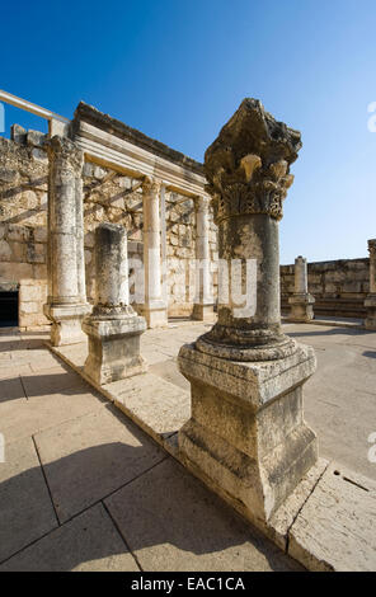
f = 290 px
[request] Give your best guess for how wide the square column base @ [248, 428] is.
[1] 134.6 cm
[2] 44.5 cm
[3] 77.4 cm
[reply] [3]
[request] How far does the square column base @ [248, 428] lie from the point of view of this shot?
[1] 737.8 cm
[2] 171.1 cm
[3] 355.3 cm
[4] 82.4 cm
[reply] [2]
